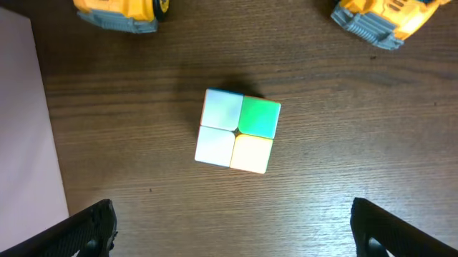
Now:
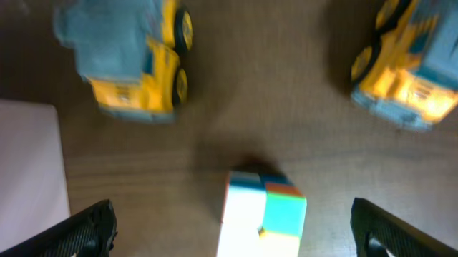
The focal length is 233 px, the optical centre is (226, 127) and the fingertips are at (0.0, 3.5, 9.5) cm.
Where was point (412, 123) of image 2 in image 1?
[385, 43]
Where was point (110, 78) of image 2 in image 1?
out of view
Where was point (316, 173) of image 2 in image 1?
[293, 96]
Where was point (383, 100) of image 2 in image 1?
[359, 16]
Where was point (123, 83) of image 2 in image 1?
out of view
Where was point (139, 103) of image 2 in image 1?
[120, 7]
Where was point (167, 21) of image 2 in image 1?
out of view
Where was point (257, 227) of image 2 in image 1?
[233, 130]
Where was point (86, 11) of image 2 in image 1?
out of view
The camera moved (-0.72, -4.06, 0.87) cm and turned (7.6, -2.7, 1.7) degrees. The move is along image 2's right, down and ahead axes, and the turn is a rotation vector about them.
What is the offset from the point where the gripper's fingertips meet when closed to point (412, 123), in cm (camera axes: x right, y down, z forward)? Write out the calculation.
Same point in image 1: (385, 43)
Lens distortion: small
Without the rotation = (385, 43) rotated by (-7.6, 2.7, -1.7) degrees = (393, 70)
Disparity in y = 70 - 123 = -53 px
Pixels from centre = 70 - 127 = -57 px
Depth = (focal length * move down - pixels from centre * move ahead) / disparity = (233 * (-4.06) - (-57) * 0.87) / (-53) = (-945.98 - (-49.59)) / (-53) = -896.39 / (-53) = 16.9 cm
Right of the camera = (x - centre x) * depth / focal length = (412 - 226) * 16.9 / 233 = 13.5 cm
Down from the camera = (y - centre y) * depth / focal length = (123 - 127) * 16.9 / 233 = -0.3 cm
From the fingertips = (right, down, depth) - fingertips = (13.5, -0.3, 16.9) - (0.0, 3.5, 9.5) = (13.5, -3.8, 7.4) cm
Between the fingers? no
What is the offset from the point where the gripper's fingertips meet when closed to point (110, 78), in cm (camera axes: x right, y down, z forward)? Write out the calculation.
Same point in image 1: out of view, so can't triangulate
Estimated depth: about 13.3 cm
Right of the camera = (x - centre x) * depth / focal length = (110 - 226) * 13.3 / 233 = -6.6 cm
Down from the camera = (y - centre y) * depth / focal length = (78 - 127) * 13.3 / 233 = -2.8 cm
From the fingertips = (right, down, depth) - fingertips = (-6.6, -2.8, 13.3) - (0.0, 3.5, 9.5) = (-6.6, -6.3, 3.8) cm
Between the fingers? no
